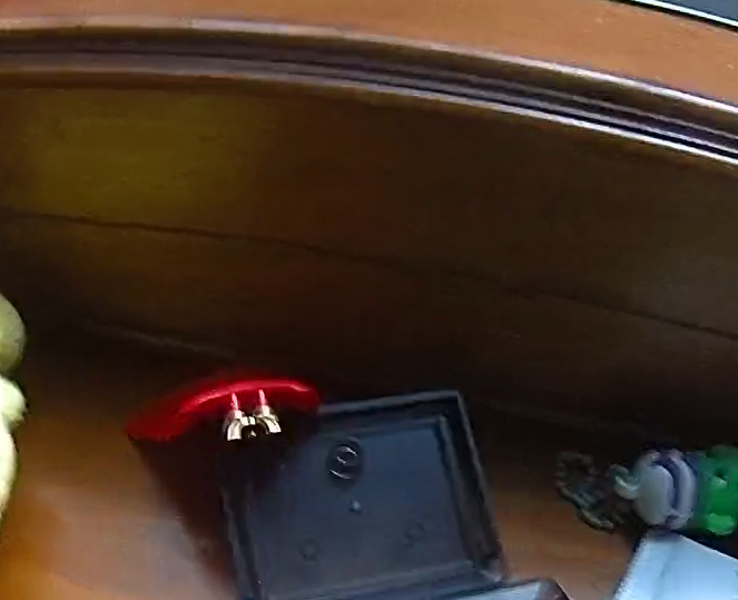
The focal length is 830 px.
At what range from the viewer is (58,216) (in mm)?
232

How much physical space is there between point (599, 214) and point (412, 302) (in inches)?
2.11

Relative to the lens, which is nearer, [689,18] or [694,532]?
[694,532]

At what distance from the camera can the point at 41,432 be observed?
218 millimetres

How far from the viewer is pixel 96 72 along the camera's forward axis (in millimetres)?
205

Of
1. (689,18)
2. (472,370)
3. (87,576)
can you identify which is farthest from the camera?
(689,18)

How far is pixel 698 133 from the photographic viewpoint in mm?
178

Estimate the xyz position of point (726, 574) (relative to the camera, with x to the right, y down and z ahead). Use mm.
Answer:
(83, 62, 172)

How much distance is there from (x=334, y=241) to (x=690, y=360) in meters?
0.10

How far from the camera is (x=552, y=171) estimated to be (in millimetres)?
188

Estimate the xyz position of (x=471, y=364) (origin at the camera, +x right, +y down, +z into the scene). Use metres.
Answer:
(0.027, 0.017, 0.221)

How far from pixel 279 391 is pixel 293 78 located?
0.07 metres

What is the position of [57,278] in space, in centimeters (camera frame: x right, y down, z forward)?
(-9.5, -1.0, 24.4)

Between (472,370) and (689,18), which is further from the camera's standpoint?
(689,18)

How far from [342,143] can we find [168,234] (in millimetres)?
58

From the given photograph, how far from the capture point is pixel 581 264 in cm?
19.7

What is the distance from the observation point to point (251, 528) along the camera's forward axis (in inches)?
7.26

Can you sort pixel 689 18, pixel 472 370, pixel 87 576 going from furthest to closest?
1. pixel 689 18
2. pixel 472 370
3. pixel 87 576

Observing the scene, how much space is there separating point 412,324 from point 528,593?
8.9cm

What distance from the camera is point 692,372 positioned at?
0.20m

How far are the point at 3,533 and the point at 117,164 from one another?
10.0cm

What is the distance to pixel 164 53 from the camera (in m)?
0.20
